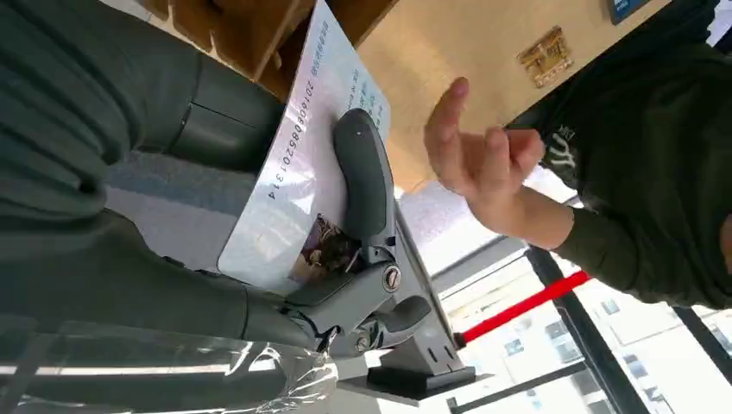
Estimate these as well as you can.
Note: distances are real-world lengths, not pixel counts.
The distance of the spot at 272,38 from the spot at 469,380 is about one hundred ten centimetres.
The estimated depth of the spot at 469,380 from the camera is one hundred seven centimetres.
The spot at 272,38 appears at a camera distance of twenty-one centimetres.
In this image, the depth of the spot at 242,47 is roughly twenty-three centimetres.
